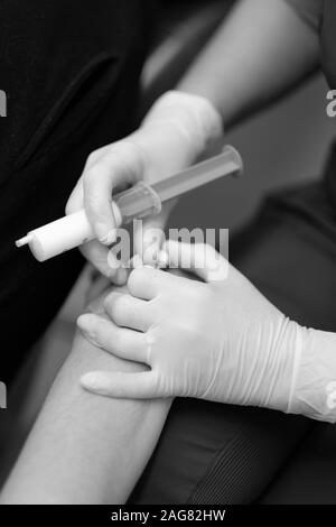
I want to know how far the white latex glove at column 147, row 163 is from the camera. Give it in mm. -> 799 mm.
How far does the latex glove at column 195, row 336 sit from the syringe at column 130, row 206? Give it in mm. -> 114 mm.
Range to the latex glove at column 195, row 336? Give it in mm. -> 701 mm.
